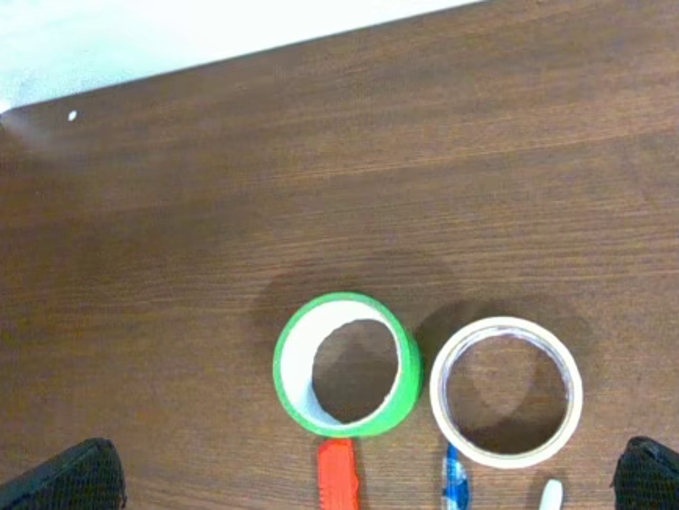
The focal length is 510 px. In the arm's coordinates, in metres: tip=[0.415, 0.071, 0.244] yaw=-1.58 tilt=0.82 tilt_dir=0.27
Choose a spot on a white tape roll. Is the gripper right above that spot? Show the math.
White tape roll: at (486, 328)
Where the gripper would land: (479, 456)
Offset right in the image ≈ 0.009 m
Offset up in the image ≈ 0.079 m
Image right, in the arm's axes = (cos(yaw), sin(yaw)) = (cos(-1.58), sin(-1.58)) = (-0.009, -1.000)
Image up, in the arm's axes = (-sin(yaw), cos(yaw)) = (1.000, -0.009)
Move = offset right × image right + offset up × image up = 0.009 × (-0.009, -1.000) + 0.079 × (1.000, -0.009) = (0.079, -0.010) m
Goal = tip + move = (0.415, 0.071) + (0.079, -0.010) = (0.494, 0.061) m
Distance to move = √(0.079² + (-0.010)²) = 0.080 m
Lined up (within 0.02 m)? 0.080 ≥ 0.02, so no
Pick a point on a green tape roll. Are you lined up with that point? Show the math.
Green tape roll: at (336, 308)
Where the gripper would land: (479, 456)
Offset right in the image ≈ -0.089 m
Offset up in the image ≈ 0.094 m
Image right, in the arm's axes = (cos(yaw), sin(yaw)) = (cos(-1.58), sin(-1.58)) = (-0.009, -1.000)
Image up, in the arm's axes = (-sin(yaw), cos(yaw)) = (1.000, -0.009)
Move = offset right × image right + offset up × image up = -0.089 × (-0.009, -1.000) + 0.094 × (1.000, -0.009) = (0.095, 0.088) m
Goal = tip + move = (0.415, 0.071) + (0.095, 0.088) = (0.510, 0.159) m
Distance to move = √(0.095² + 0.088²) = 0.129 m
Lined up (within 0.02 m)? 0.129 ≥ 0.02, so no
